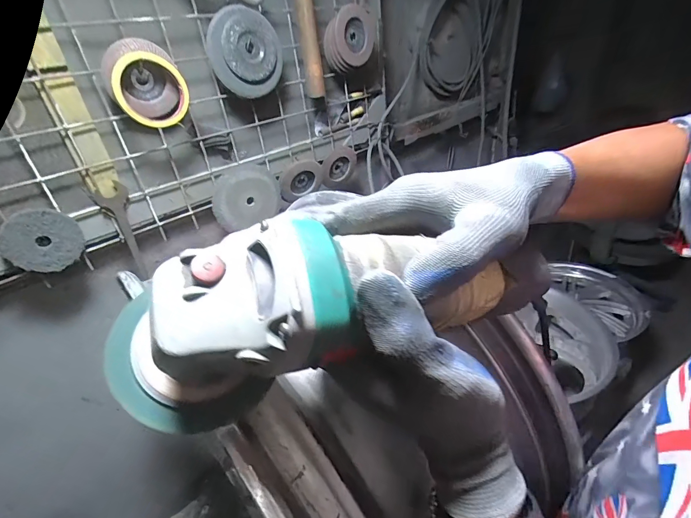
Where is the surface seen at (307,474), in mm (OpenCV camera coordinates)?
(-24, 134, 221)

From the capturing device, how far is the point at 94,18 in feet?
1.50

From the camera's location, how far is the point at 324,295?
6.45 inches

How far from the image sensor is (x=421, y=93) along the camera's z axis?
972mm

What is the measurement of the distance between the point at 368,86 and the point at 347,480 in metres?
0.71

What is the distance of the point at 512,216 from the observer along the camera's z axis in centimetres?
20.4

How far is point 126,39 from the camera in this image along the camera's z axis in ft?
1.51

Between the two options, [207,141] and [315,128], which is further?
[315,128]

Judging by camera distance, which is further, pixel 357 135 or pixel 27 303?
pixel 357 135

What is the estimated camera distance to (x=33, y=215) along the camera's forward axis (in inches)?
17.98

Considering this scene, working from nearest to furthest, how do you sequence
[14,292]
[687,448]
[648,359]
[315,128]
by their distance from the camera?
[687,448] < [14,292] < [315,128] < [648,359]

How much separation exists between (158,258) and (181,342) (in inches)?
21.18

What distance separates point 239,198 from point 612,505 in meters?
0.61

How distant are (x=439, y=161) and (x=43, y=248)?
102.3 cm

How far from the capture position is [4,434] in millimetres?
553

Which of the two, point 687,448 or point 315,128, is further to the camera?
point 315,128

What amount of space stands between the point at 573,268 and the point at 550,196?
140.2cm

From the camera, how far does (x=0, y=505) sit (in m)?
0.57

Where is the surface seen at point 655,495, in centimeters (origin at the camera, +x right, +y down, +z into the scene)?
(20.0, 15.3, 22.9)

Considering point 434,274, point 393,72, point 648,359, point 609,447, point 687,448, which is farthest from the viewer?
point 648,359

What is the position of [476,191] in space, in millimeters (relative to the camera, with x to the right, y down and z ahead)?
(79, -41, 215)

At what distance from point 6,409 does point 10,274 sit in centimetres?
24.1

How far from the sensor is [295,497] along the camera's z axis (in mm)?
213
